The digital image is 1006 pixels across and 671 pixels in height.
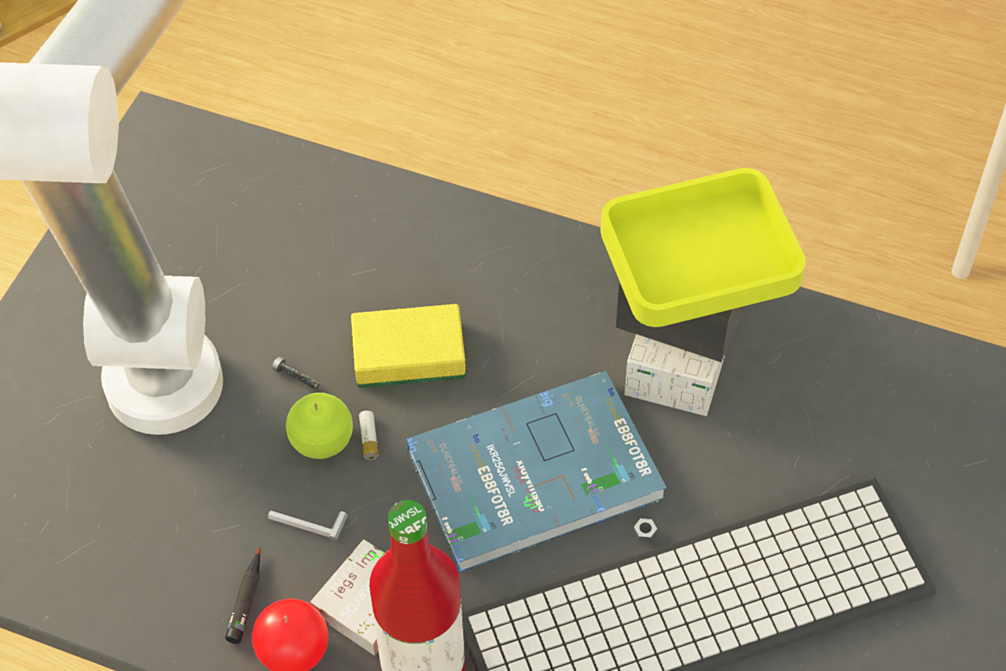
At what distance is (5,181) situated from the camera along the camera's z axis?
2.987m

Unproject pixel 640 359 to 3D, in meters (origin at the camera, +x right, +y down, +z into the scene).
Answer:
(0.137, 0.024, 1.796)

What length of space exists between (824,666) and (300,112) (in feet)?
5.496

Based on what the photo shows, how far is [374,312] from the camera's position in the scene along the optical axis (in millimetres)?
1868

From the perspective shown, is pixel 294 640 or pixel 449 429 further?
pixel 449 429

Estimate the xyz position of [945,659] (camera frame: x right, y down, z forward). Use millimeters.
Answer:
(409, 300, 1679)

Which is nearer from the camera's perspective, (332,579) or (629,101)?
(332,579)

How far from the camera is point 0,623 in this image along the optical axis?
1.727 meters

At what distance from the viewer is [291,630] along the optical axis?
163.4cm

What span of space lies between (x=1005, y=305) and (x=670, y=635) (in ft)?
4.417

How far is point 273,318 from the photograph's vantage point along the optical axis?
190.6cm

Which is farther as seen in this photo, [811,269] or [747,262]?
[811,269]

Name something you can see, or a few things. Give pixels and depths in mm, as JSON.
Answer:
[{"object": "battery", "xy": [368, 435], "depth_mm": 1806}, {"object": "marker", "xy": [244, 601], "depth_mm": 1703}]

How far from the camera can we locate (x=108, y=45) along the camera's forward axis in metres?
1.422

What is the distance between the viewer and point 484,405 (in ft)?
6.043

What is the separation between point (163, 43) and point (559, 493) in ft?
5.510

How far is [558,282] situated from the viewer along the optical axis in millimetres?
1929

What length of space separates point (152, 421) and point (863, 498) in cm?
70.2
